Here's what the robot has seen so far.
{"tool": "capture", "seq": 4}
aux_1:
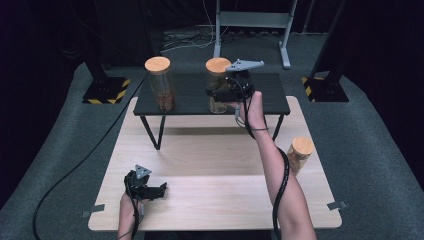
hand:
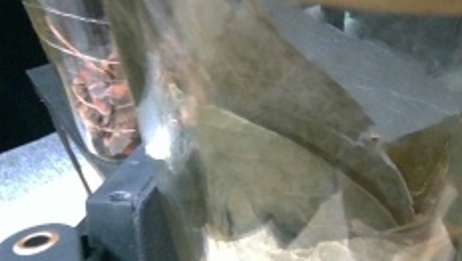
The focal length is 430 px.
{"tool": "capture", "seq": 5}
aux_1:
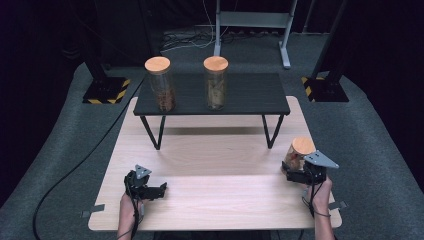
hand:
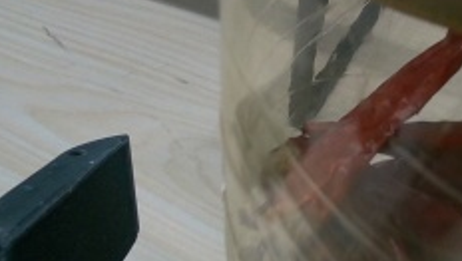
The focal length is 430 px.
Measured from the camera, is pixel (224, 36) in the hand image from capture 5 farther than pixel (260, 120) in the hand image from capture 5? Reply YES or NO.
YES
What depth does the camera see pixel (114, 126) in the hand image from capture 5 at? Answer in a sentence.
From where the picture was taken, pixel (114, 126) in the hand image from capture 5 is about 22.8 centimeters away.
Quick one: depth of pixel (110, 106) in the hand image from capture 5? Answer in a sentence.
Pixel (110, 106) in the hand image from capture 5 sits 23.9 centimeters from the camera.
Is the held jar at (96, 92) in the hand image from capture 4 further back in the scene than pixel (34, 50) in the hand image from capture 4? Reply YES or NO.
NO
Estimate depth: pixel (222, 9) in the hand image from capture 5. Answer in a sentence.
Along the camera's viewing axis, pixel (222, 9) in the hand image from capture 5 is 30.7 centimeters out.
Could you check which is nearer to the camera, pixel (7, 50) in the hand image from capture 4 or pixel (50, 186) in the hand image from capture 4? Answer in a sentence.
Of pixel (7, 50) in the hand image from capture 4 and pixel (50, 186) in the hand image from capture 4, the one in front from the camera's view is pixel (50, 186) in the hand image from capture 4.
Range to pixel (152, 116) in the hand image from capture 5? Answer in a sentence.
Pixel (152, 116) in the hand image from capture 5 appears at a camera distance of 23.3 centimeters.
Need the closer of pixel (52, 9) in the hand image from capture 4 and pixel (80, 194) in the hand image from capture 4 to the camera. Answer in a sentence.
Of pixel (80, 194) in the hand image from capture 4 and pixel (52, 9) in the hand image from capture 4, the one nearer the lens is pixel (52, 9) in the hand image from capture 4.
